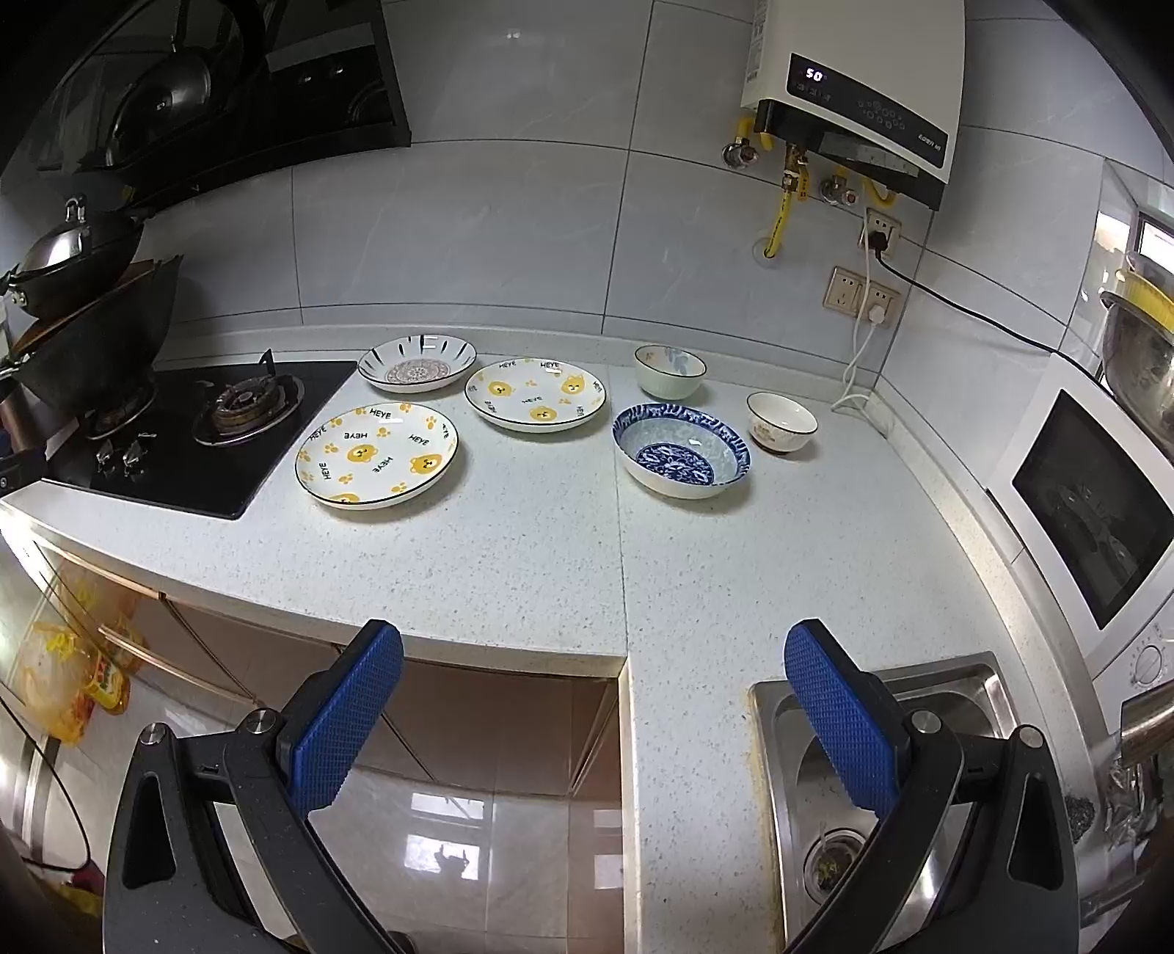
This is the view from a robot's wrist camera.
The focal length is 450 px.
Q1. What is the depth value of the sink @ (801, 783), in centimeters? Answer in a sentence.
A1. From the lens, the sink @ (801, 783) is about 27.1 cm away.

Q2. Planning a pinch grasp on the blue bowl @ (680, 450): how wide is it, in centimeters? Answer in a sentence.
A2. The true width of the blue bowl @ (680, 450) is 16.4 cm.

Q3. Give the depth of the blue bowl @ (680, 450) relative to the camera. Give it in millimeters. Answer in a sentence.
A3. The blue bowl @ (680, 450) sits 588 mm from the camera.

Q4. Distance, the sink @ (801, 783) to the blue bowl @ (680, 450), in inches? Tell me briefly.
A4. Straight-line distance, the sink @ (801, 783) to the blue bowl @ (680, 450): 16.8 in.

